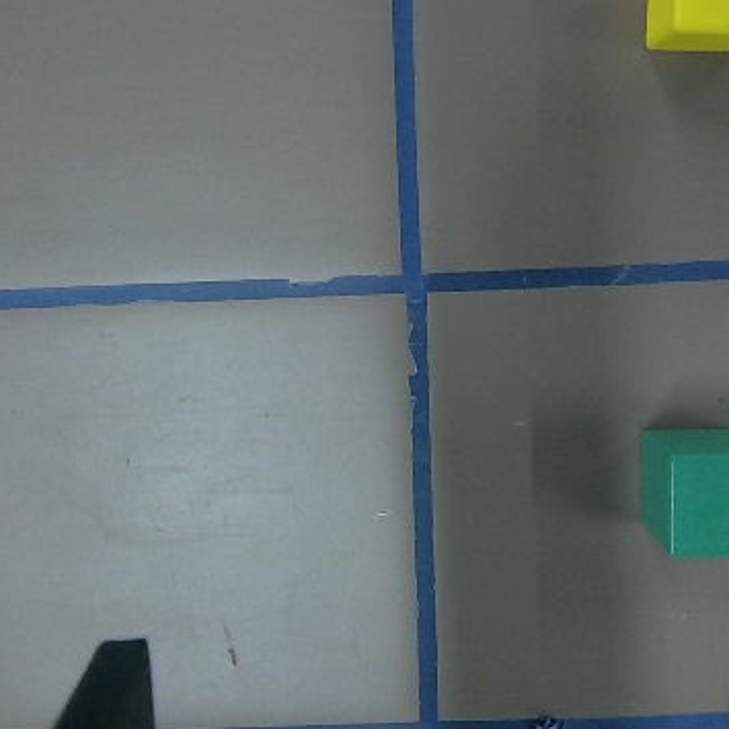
tool tip to the green cube ... 320 mm
